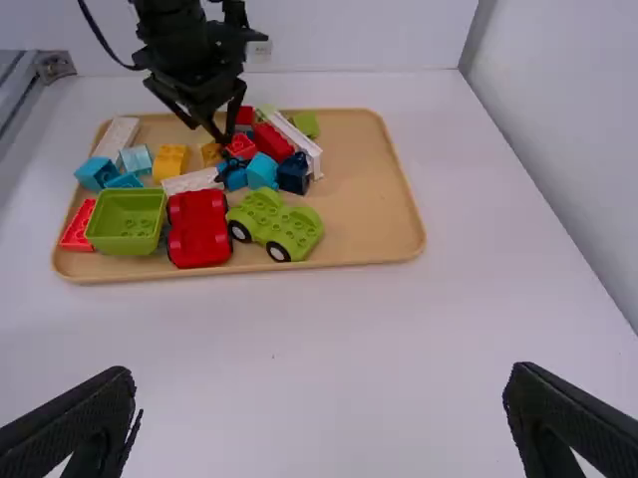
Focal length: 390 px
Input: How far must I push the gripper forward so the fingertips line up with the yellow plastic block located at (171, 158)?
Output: 386 millimeters.
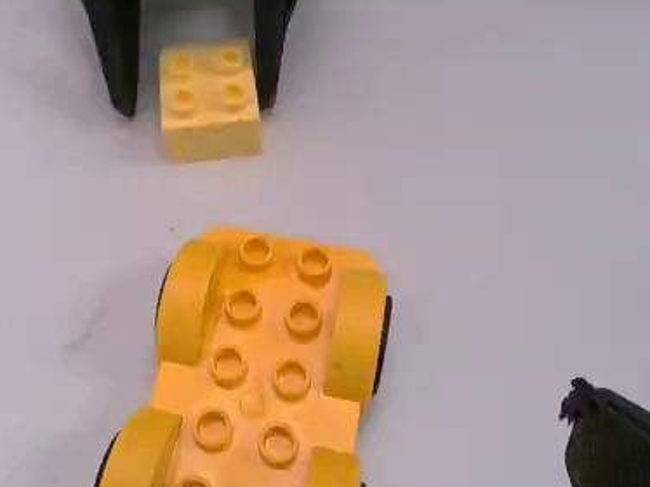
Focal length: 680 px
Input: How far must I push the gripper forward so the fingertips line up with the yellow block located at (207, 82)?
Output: 150 millimeters.
